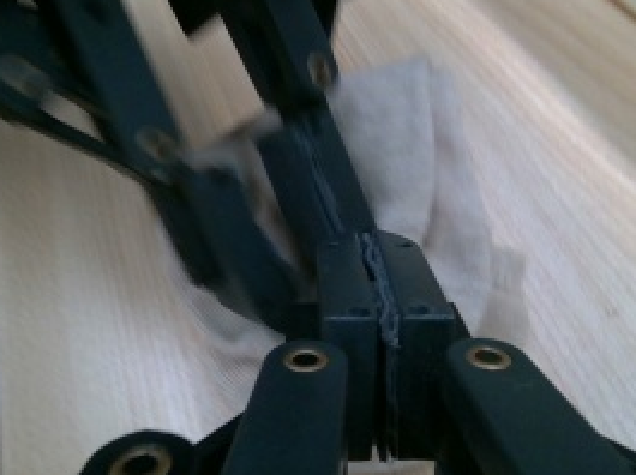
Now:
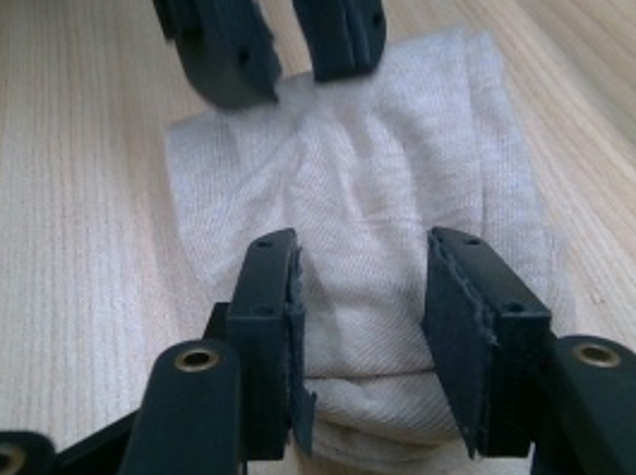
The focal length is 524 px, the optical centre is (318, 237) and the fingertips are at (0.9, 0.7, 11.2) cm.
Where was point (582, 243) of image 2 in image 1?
[589, 258]
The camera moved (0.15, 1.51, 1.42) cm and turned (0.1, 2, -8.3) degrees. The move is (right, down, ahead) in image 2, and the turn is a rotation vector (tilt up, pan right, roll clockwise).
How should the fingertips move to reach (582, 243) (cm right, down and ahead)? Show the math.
Same point in image 1: (589, 258)
Lens distortion: small
With the camera's turn undone = (589, 258) rotated by (-0.1, -2, 8.3) degrees = (561, 295)
Shift in y = 295 - 243 = 52 px
Pixels from centre = 295 - 237 = 58 px
Depth = (focal length × move down - pixels from centre × move ahead) / shift = (524 × 1.51 - 58 × 1.42) / 52 = (791.24 - 82.36) / 52 = 708.88 / 52 = 13.6 cm
Right of the camera = (x - centre x) × depth / focal length = (582 - 318) × 13.6 / 524 = 6.9 cm
Down from the camera = (y - centre y) × depth / focal length = (243 - 237) × 13.6 / 524 = 0.2 cm
From the fingertips = (right, down, depth) - fingertips = (6.9, 0.2, 13.6) - (0.9, 0.7, 11.2) = (6.0, -0.5, 2.4) cm
Would closing now pinch that exact spot? no
